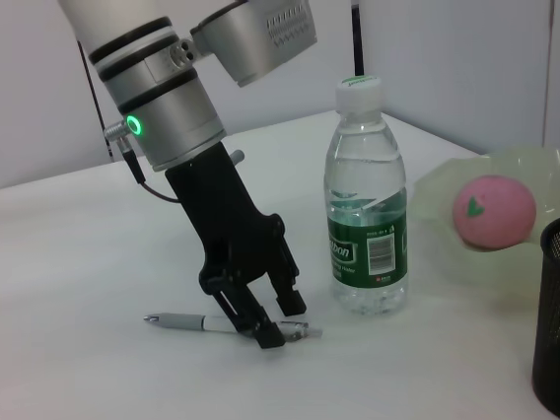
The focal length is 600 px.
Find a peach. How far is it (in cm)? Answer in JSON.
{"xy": [493, 209], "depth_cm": 50.3}
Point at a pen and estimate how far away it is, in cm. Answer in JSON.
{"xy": [207, 321], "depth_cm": 48.7}
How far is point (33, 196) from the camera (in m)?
0.80
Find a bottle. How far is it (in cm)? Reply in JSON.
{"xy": [368, 202], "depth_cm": 41.8}
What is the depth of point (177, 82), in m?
0.36
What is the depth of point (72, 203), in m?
0.76
